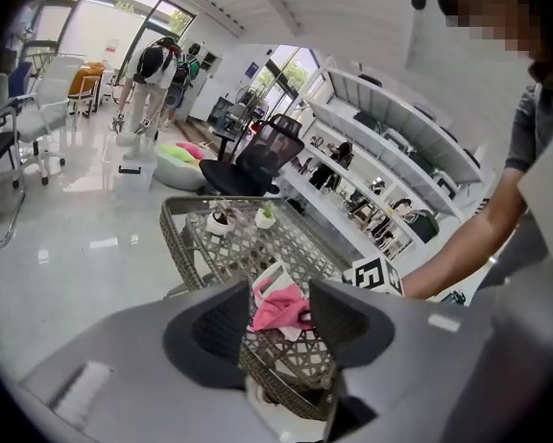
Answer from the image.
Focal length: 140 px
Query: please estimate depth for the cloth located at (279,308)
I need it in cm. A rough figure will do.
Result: 25
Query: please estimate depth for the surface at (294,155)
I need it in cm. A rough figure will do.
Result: 120
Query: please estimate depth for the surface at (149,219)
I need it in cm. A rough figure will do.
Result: 87
